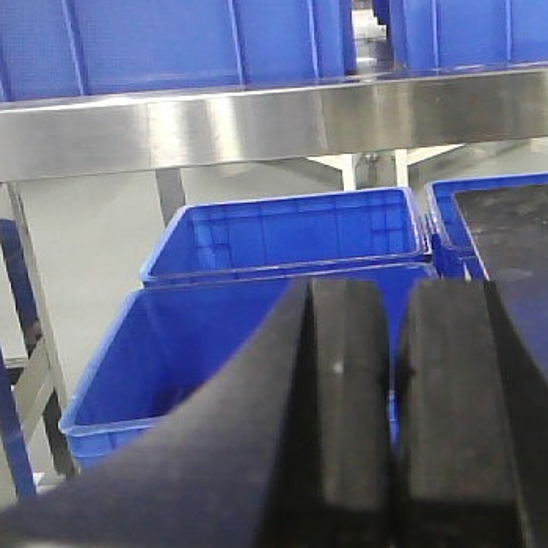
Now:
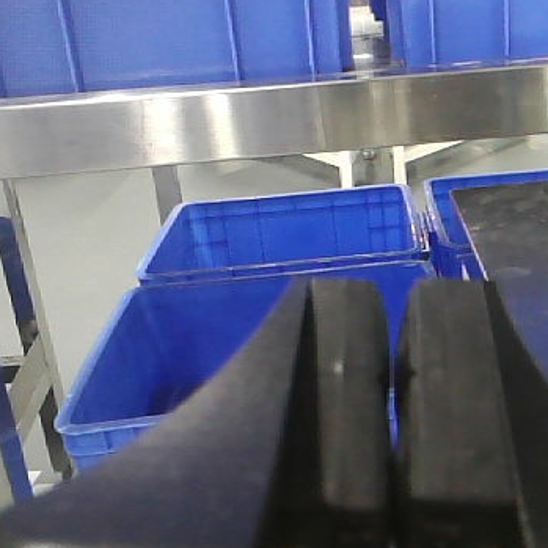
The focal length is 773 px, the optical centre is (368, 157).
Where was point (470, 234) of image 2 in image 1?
[472, 237]
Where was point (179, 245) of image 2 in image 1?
[183, 247]
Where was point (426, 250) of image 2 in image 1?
[428, 252]
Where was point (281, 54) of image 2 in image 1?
[285, 57]
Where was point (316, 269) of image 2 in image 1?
[318, 271]
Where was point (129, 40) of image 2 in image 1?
[134, 43]
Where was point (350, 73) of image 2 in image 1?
[353, 76]
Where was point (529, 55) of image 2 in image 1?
[532, 59]
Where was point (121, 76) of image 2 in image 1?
[126, 79]
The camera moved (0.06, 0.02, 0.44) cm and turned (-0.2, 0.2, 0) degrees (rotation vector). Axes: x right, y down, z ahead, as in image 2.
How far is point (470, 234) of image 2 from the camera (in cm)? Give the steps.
Same point in image 1: (472, 237)
Lens distortion: small
Corrected for the turn = (472, 237) rotated by (0.2, -0.2, 0) degrees = (469, 234)
Shift in x = 469 - 470 = -1 px, too small to triangulate
Depth by eye ≈ 56.8 cm
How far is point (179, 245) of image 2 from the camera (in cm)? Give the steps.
Same point in image 1: (183, 247)
Lens distortion: small
Corrected for the turn = (183, 247) rotated by (0.2, -0.2, 0) degrees = (180, 244)
Shift in x = 180 - 179 = 1 px, too small to triangulate
Depth by eye ≈ 131.8 cm
